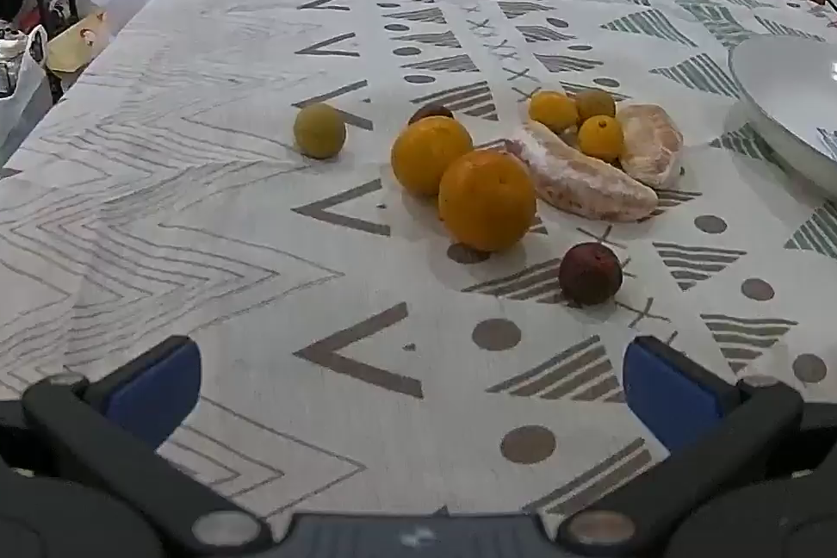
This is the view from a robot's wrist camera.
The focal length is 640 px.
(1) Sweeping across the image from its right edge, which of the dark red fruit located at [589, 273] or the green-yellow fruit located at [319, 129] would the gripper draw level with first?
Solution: the dark red fruit
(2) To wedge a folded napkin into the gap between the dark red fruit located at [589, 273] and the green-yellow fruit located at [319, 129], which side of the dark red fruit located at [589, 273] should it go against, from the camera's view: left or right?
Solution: left
